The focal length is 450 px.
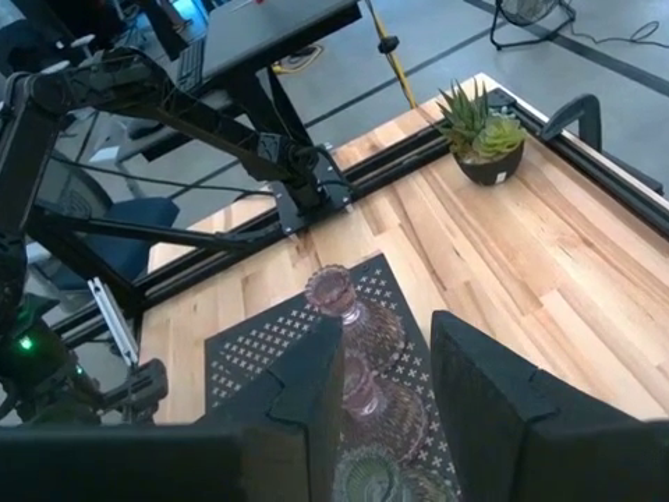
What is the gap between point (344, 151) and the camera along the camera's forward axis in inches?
35.30

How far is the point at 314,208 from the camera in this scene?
774mm

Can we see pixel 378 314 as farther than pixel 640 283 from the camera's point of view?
No

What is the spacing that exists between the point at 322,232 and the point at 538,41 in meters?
2.398

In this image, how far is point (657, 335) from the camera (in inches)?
17.25

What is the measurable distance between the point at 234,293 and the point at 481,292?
400 mm

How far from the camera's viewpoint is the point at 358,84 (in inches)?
117.28

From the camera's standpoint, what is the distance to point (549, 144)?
666 millimetres

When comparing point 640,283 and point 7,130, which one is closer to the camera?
point 7,130

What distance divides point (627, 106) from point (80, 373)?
2.201m

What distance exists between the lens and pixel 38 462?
0.037m

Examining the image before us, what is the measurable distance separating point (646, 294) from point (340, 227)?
43.5 centimetres

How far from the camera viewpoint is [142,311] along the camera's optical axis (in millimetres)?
823

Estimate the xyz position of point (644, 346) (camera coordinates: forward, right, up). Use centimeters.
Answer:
(43.6, 30.9, -9.5)

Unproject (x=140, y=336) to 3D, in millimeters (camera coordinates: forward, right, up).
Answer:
(780, -332, -147)

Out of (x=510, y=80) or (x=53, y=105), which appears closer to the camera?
(x=53, y=105)

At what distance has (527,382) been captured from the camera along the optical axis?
2.71 inches
